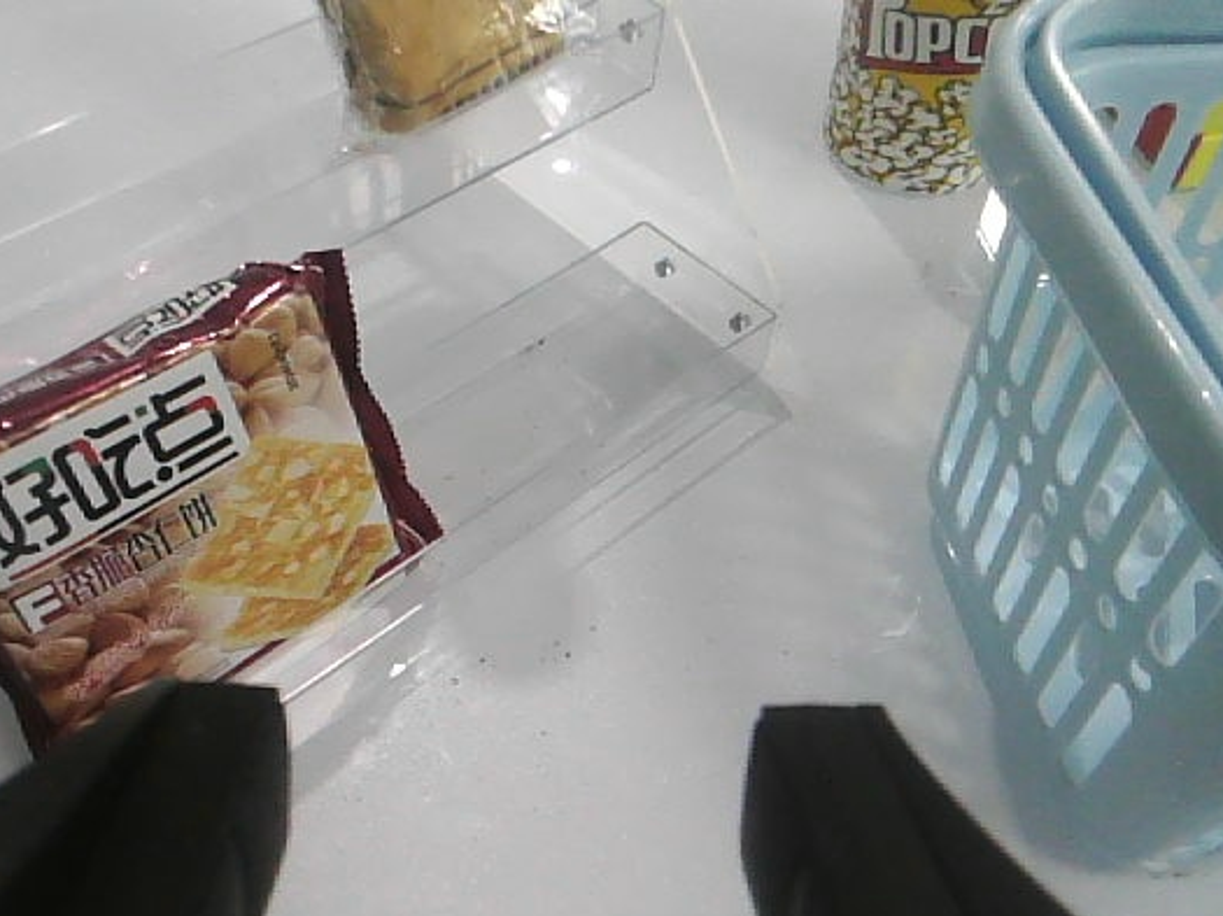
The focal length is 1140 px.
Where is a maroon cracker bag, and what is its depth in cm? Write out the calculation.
Location: (164, 502)
Opposite edges: (79, 350), (238, 667)
Span in pixels = sqrt((238 - 79)**2 + (667 - 350)**2) = 355 px
Physical span ~ 11.0 cm
Distance = focal length * physical span / span in pixels = 1140 * 11.0 / 355 = 35.3 cm
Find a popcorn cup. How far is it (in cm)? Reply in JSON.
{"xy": [909, 64], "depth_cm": 50.8}
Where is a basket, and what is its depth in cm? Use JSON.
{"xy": [1105, 467], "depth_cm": 29.7}
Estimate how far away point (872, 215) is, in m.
0.55
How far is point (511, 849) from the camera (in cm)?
36.0
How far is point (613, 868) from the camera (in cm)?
35.8
